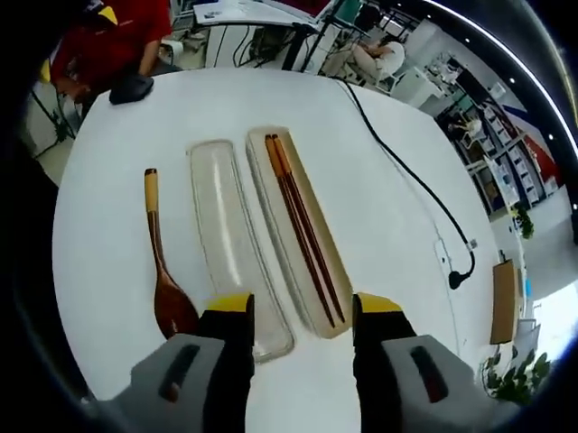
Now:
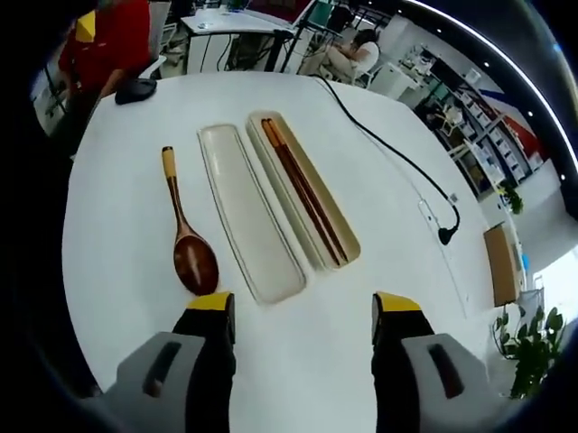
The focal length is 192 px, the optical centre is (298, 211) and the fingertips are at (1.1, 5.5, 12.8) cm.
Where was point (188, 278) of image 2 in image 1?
[167, 330]
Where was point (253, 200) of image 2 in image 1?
[243, 244]
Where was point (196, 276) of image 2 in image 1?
[174, 330]
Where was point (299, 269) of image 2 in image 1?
[287, 328]
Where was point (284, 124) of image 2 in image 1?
[291, 144]
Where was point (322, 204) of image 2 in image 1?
[323, 250]
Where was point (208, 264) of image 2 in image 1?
[187, 319]
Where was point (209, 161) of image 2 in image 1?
[197, 188]
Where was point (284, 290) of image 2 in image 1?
[269, 351]
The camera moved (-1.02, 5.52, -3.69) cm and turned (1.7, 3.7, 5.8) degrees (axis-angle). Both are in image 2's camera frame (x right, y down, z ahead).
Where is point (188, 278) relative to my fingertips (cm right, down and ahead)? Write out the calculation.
In image 1: (167, 330)
Lens distortion: too large to triangulate
Estimated depth ≈ 13.3 cm
Right of the camera ≈ -9.2 cm
Down from the camera ≈ 5.5 cm
Offset = (right, down, depth) - fingertips = (-9.2, 5.5, 13.3) - (1.1, 5.5, 12.8) = (-10.3, 0.0, 0.5) cm
Between the fingers? no
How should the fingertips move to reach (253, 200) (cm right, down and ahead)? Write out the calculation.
In image 1: (243, 244)
Lens distortion: small
Without the rotation = (243, 244) rotated by (-1.7, -3.7, -5.8) degrees = (233, 257)
Parallax in y = 257 - 200 = 57 px
Pixels from centre = 257 - 211 = 46 px
Depth = (focal length · move down - pixels from centre · move ahead) / parallax = (192 · 5.52 - 46 · (-3.69)) / 57 = (1059.84 - (-169.74)) / 57 = 1229.58 / 57 = 21.6 cm
Right of the camera ≈ -5.2 cm
Down from the camera ≈ -1.3 cm
Offset = (right, down, depth) - fingertips = (-5.2, -1.3, 21.6) - (1.1, 5.5, 12.8) = (-6.3, -6.8, 8.8) cm
Between the fingers? no
